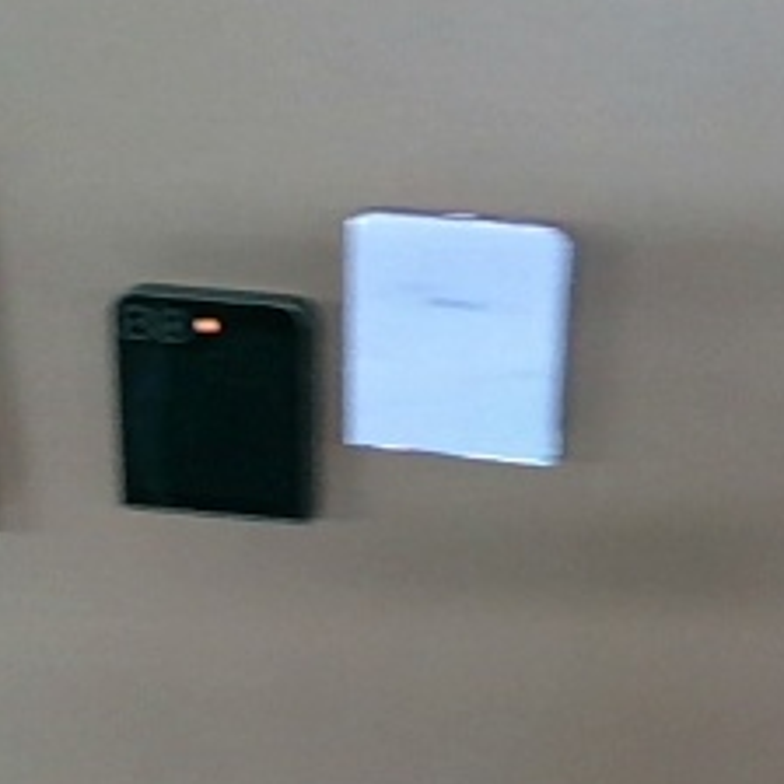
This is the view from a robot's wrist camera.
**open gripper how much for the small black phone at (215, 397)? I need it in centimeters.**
7.3

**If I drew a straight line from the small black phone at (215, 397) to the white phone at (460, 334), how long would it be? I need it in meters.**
0.093

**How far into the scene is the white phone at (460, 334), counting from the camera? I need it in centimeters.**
47.4

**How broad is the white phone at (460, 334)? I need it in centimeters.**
8.0

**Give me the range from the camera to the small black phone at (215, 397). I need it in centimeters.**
49.0

